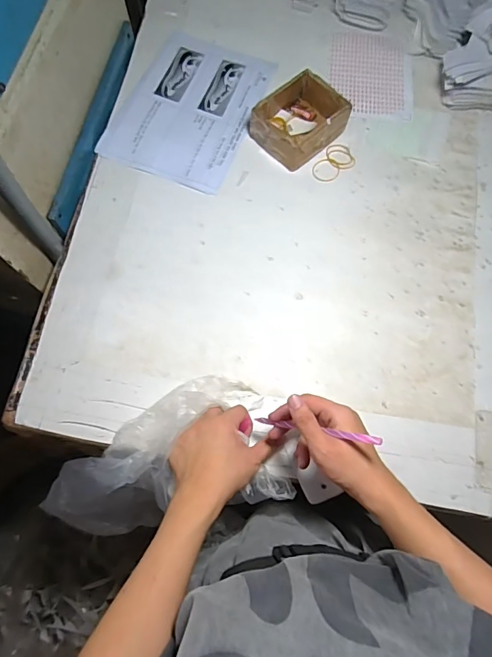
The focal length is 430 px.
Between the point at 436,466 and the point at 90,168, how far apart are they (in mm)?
671

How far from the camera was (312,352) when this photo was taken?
59.4 centimetres

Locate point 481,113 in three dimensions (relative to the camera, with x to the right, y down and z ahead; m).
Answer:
(0.416, -0.378, 0.759)

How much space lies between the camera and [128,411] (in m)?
0.56

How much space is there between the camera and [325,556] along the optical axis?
39.2cm

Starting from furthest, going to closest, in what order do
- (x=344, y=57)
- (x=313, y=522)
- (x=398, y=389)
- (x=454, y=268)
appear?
(x=344, y=57) > (x=454, y=268) > (x=398, y=389) > (x=313, y=522)

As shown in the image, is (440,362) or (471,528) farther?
(471,528)

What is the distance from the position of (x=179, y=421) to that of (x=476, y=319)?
444 millimetres

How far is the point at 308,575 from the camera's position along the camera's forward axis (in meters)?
0.35

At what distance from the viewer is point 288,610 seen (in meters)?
0.32

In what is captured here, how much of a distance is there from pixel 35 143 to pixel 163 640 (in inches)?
22.63

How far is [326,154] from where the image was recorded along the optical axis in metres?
0.71

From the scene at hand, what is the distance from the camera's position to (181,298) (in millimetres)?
626

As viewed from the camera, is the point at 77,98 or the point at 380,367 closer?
the point at 380,367

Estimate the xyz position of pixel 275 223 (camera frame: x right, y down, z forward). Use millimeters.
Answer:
(46, -163, 667)

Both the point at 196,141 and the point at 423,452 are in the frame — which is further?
the point at 196,141

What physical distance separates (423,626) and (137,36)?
95.5cm

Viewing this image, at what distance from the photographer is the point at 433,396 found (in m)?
0.58

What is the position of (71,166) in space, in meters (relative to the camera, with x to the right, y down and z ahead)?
(-0.269, -0.250, 0.663)

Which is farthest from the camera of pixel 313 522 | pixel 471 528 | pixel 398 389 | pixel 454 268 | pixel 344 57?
pixel 471 528

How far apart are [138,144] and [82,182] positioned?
0.367 feet

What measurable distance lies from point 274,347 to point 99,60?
1.804 feet

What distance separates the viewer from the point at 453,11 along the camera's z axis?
2.504 feet
